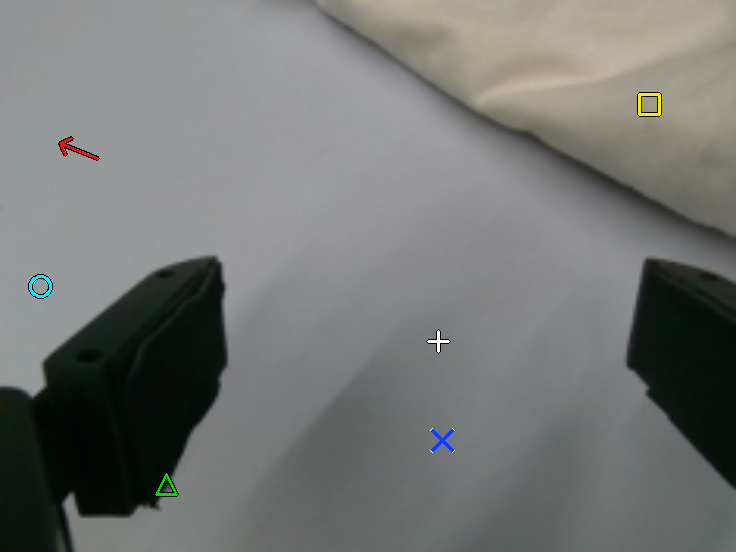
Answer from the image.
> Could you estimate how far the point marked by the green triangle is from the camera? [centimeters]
7.4 cm
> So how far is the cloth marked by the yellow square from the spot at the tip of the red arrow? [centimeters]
19.3 cm
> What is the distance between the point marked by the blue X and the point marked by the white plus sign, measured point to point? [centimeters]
2.5 cm
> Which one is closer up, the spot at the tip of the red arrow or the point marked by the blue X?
the point marked by the blue X
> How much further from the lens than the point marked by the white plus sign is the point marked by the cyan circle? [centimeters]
2.9 cm
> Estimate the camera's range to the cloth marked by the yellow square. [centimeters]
12.0 cm
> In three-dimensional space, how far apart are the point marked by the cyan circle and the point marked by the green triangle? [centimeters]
11.3 cm
